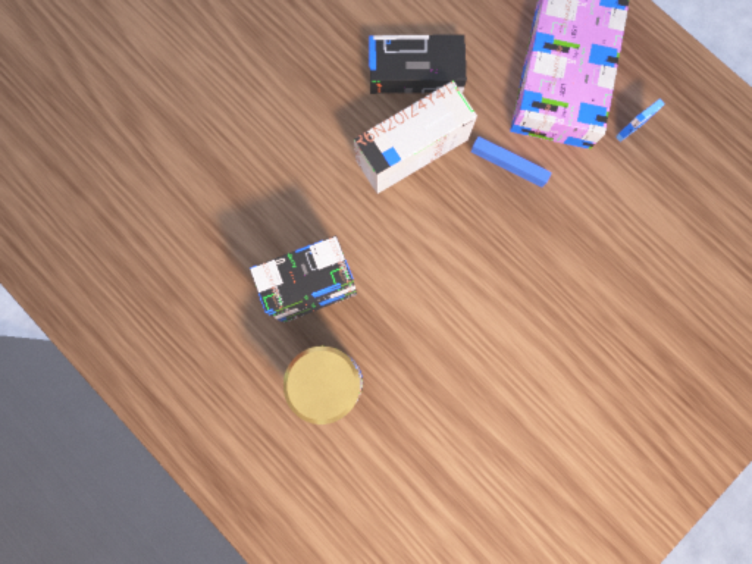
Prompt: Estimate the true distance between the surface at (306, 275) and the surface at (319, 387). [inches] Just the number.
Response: 4.0

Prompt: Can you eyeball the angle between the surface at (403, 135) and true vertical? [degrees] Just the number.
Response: 90

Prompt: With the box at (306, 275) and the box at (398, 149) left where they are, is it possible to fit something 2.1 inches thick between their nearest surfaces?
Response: yes

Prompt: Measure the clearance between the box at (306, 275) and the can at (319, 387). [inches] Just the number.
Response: 1.8

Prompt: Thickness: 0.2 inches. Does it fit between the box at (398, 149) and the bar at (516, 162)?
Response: yes

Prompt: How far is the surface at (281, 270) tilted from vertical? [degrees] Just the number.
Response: 90

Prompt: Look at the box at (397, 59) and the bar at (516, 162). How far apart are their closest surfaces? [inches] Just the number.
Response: 2.4

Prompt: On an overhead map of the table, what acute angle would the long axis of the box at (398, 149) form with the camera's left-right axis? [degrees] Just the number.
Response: 32

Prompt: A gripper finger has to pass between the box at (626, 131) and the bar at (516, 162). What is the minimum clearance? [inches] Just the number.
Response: 3.7

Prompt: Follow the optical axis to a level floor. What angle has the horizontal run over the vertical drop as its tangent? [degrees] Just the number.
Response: 9

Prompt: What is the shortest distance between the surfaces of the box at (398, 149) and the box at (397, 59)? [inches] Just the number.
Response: 0.7

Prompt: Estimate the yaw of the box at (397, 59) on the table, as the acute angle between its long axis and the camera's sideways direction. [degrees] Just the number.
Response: 1

